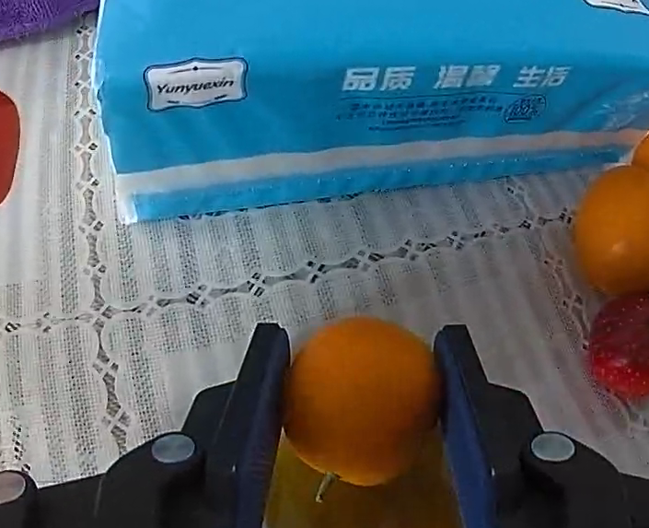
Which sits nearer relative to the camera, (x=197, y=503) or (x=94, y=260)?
(x=197, y=503)

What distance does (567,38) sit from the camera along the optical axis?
4.58 inches

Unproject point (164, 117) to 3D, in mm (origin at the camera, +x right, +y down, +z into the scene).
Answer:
(-32, -28, 106)

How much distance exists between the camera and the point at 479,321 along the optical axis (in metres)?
0.14

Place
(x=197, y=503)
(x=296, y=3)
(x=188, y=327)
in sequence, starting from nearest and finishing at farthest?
1. (x=197, y=503)
2. (x=296, y=3)
3. (x=188, y=327)

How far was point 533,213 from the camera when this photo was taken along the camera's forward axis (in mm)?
161

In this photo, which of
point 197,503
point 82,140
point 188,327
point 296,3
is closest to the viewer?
point 197,503

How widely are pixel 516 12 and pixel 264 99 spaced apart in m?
0.06

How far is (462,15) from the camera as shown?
0.366 feet

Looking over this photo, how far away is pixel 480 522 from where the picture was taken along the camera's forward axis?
7.3cm

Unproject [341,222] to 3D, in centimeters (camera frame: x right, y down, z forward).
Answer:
(0.4, -1.1, 15.1)

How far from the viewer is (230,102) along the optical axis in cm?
10.8

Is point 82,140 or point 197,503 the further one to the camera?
point 82,140

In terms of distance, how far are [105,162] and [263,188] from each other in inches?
1.96

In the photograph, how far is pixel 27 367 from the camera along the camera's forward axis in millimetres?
121

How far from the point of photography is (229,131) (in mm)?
115

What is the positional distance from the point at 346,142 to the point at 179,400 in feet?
0.23

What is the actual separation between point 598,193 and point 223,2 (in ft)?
0.36

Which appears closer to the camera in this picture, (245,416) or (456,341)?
(245,416)

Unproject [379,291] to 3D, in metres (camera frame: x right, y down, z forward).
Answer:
(0.014, 0.007, 0.143)

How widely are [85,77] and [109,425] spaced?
0.359 feet

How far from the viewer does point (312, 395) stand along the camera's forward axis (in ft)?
0.33

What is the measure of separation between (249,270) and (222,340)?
0.78 inches
